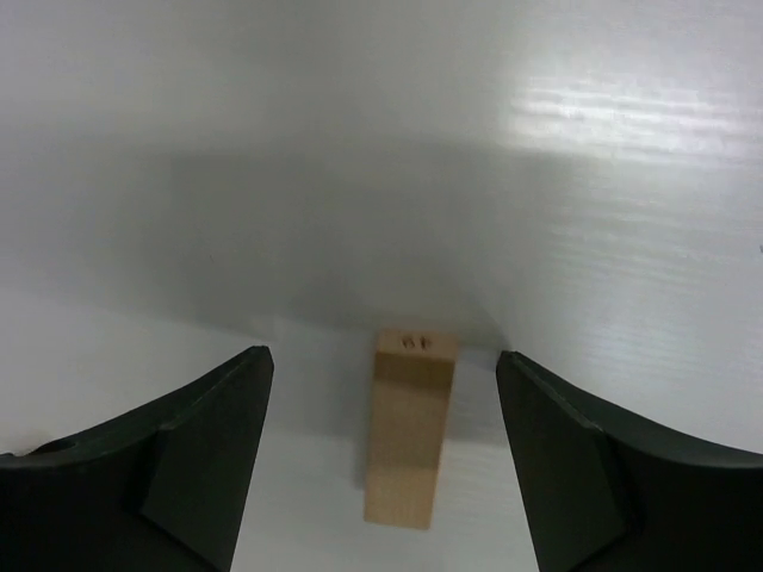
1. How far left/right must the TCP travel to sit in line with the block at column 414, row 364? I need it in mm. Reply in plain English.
With respect to the gripper tips, the lateral displacement of the block at column 414, row 364 is 10 millimetres to the right.
